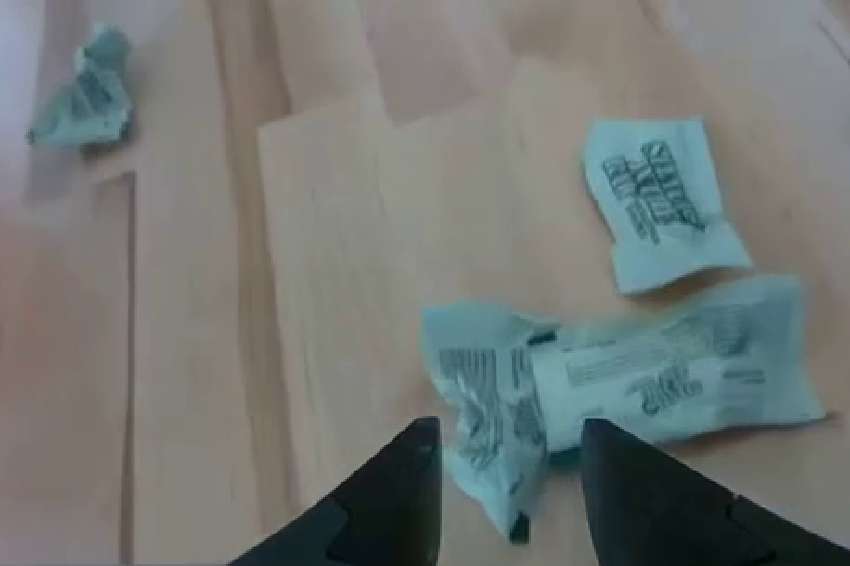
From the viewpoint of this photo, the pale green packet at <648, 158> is 15.7 centimeters away.
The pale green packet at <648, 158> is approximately 2.9 centimeters in width.
